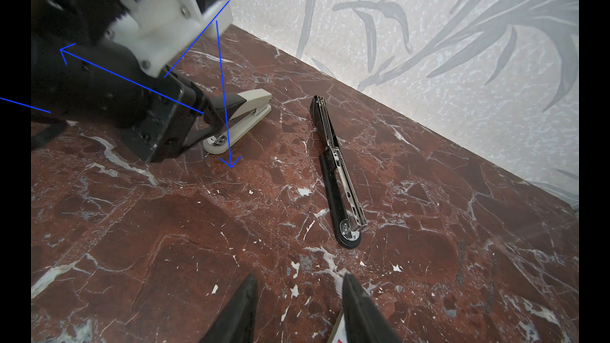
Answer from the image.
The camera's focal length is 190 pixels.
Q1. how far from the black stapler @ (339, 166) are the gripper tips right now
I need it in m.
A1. approx. 0.228 m

